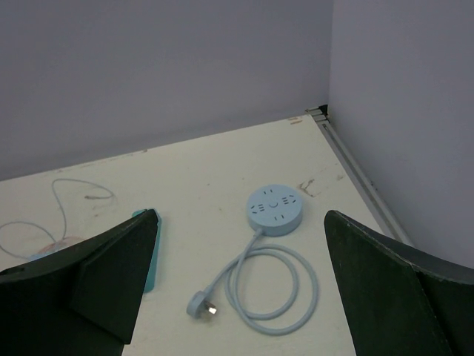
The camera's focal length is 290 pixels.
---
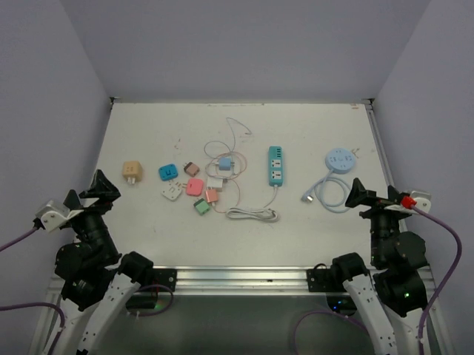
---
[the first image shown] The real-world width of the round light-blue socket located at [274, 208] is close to 10 cm.
